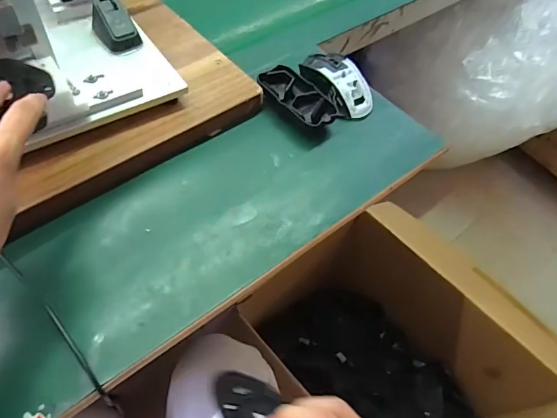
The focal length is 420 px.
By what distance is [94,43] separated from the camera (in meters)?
0.51

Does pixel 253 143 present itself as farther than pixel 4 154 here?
Yes

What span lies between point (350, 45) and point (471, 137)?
57.3 centimetres

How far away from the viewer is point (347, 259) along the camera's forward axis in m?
1.04

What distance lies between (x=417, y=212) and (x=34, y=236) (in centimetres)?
125.6

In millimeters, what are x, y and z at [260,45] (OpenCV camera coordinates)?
(-32, -259, 667)

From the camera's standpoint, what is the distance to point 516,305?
35.87 inches

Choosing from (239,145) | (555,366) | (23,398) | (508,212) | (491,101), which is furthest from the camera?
(508,212)

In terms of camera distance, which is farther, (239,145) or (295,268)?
(295,268)

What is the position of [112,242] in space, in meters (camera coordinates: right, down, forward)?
(-0.170, 0.035, 0.411)

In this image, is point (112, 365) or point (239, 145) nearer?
point (112, 365)

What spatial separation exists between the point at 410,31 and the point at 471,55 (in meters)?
0.17

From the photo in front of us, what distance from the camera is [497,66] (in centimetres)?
98.5

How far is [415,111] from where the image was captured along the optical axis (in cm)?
114.1

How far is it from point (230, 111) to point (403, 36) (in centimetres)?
76.5

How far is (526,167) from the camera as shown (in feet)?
5.11

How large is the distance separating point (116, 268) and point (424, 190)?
1206 millimetres

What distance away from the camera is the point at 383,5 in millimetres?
702

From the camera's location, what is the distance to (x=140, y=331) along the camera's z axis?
1.194 ft

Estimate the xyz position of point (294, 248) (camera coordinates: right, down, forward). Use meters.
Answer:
(0.015, 0.041, 0.435)

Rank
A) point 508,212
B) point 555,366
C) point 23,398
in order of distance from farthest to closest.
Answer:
point 508,212, point 555,366, point 23,398

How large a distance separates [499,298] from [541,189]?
0.84 m

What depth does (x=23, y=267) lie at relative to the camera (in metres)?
0.38
